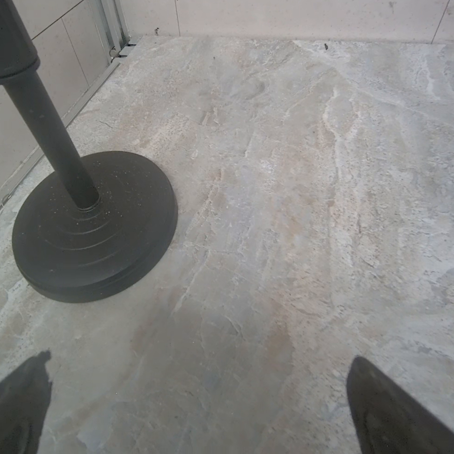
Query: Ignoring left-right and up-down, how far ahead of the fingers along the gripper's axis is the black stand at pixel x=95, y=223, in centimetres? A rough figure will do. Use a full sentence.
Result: The remaining forward travel before the fingers are even with the black stand at pixel x=95, y=223 is 11 cm.
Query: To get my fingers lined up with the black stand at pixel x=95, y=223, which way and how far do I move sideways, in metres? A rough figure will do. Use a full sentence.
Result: The left/right gap between the gripper fingers and the black stand at pixel x=95, y=223 measures 0.07 m to the left.
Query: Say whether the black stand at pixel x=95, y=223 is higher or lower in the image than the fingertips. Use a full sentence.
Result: In the image, the black stand at pixel x=95, y=223 appears higher than the fingertips.
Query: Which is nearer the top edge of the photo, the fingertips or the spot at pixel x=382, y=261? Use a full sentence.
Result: The spot at pixel x=382, y=261 is closer to the top edge than the fingertips.
